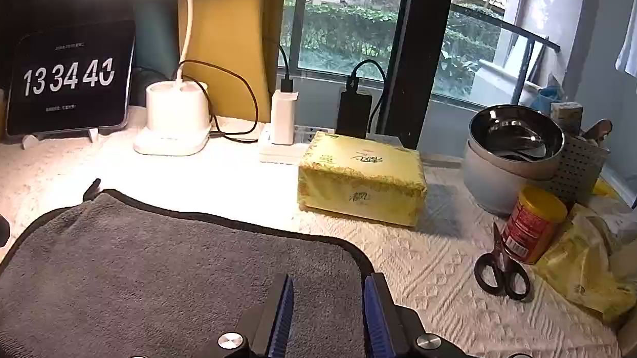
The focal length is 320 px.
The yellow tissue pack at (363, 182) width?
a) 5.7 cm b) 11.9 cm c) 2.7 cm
b

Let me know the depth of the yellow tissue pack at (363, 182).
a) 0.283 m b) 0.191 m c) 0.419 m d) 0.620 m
a

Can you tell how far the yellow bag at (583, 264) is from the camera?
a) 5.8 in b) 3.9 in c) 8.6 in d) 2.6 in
c

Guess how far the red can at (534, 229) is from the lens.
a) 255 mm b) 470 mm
a

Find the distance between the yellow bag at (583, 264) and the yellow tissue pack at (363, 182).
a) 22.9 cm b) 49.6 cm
a

